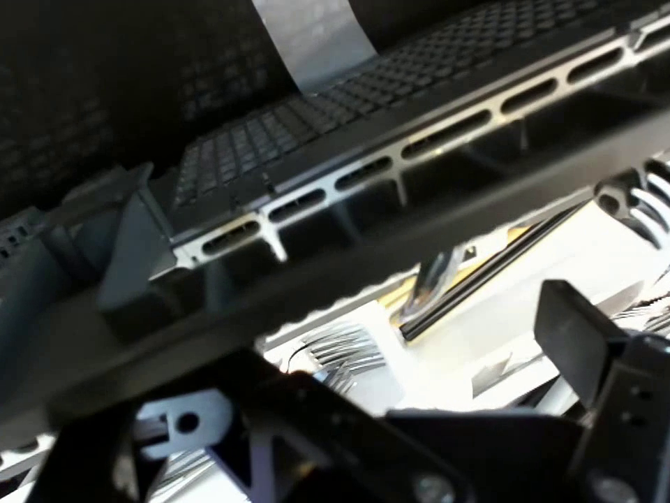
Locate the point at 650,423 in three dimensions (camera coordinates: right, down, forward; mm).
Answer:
(52, 28, 87)

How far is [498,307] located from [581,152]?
12.43 inches

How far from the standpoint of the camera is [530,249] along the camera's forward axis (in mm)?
376

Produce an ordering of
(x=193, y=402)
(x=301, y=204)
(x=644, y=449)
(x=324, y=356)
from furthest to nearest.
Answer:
(x=324, y=356), (x=301, y=204), (x=193, y=402), (x=644, y=449)

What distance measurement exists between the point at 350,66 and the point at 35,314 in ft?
0.756

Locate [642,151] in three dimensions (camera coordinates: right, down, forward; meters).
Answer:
(0.048, -0.016, 0.083)

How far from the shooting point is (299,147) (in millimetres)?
194

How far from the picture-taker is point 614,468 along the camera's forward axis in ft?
0.243

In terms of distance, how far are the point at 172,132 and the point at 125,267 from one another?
201 mm

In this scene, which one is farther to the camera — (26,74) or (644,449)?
(26,74)

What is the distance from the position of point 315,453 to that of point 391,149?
0.371ft

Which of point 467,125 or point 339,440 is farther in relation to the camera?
point 467,125

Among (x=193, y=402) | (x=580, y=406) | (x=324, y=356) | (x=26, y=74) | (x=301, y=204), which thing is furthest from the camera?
(x=580, y=406)

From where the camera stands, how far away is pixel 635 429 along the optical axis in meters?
0.085

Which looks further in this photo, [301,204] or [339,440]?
[301,204]

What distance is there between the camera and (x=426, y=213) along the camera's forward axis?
81 mm

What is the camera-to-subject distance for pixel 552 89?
0.586 feet

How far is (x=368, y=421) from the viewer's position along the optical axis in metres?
0.085

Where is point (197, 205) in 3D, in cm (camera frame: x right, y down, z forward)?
(-4.9, -1.6, 18.0)

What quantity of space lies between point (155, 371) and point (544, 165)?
69 mm

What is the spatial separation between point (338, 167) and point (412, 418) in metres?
0.094

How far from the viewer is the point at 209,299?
8.6 centimetres

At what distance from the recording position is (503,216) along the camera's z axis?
3.26 inches
